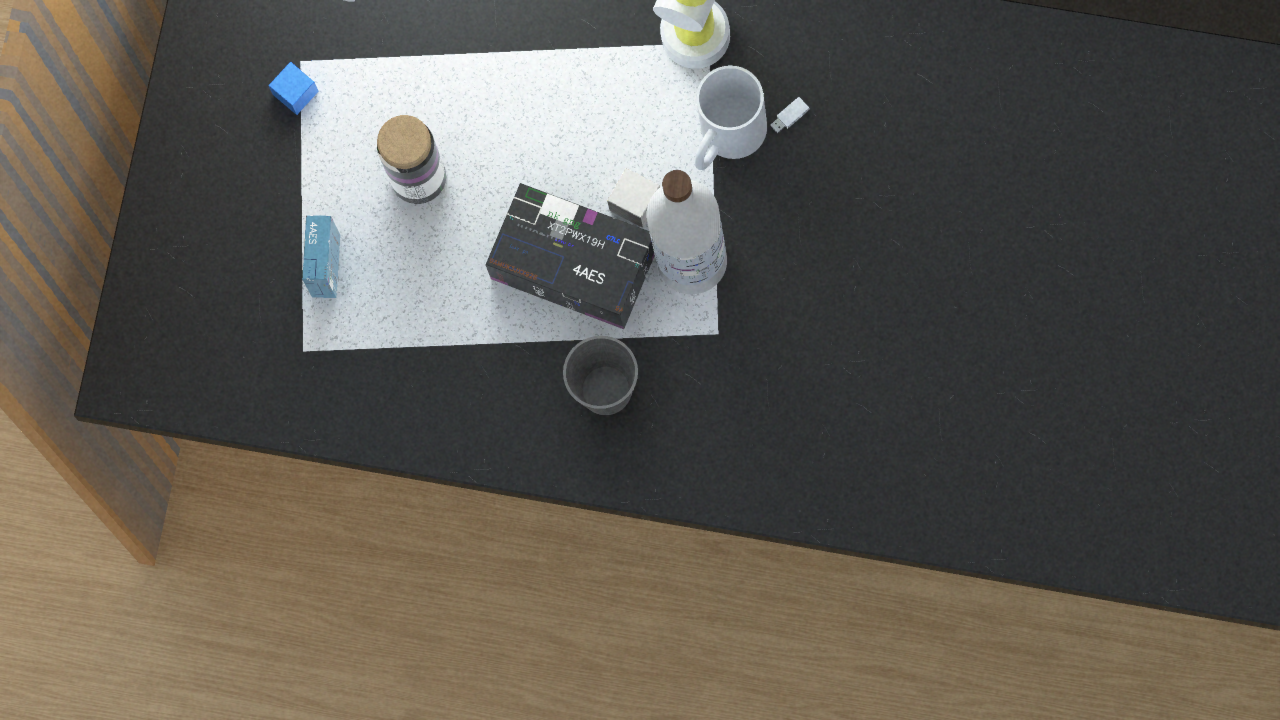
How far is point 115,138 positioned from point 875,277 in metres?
0.896

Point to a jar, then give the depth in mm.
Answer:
[411,159], 4712 mm

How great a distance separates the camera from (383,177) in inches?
191.46

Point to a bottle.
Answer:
(686, 234)

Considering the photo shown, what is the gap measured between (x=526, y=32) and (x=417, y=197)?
229 mm

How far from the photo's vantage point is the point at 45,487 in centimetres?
568.1

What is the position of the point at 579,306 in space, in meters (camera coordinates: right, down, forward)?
(-0.065, -0.058, 4.782)

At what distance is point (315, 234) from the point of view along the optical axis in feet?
15.650

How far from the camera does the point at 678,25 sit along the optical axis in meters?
4.748

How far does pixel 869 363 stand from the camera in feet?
15.680

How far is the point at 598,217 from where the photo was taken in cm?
477.2

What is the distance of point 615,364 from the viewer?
478.0 cm

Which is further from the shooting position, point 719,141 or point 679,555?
point 679,555

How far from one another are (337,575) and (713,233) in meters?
1.169

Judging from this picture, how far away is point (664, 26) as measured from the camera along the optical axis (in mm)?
4847

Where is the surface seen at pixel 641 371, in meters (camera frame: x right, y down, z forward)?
(0.002, 0.012, 4.793)

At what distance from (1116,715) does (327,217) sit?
4.373 feet
